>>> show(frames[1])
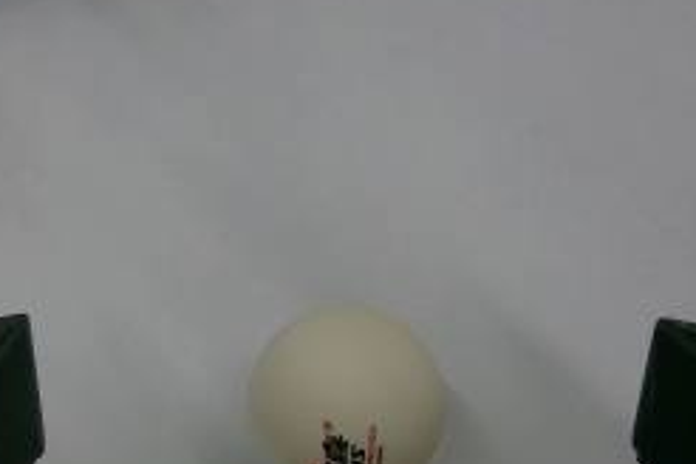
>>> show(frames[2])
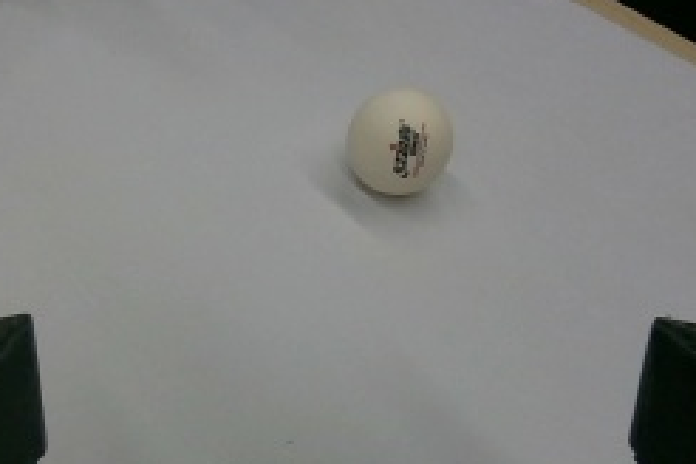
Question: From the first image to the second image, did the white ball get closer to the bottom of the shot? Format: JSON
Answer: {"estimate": "no"}

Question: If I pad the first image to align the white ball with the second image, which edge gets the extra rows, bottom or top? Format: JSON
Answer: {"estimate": "bottom"}

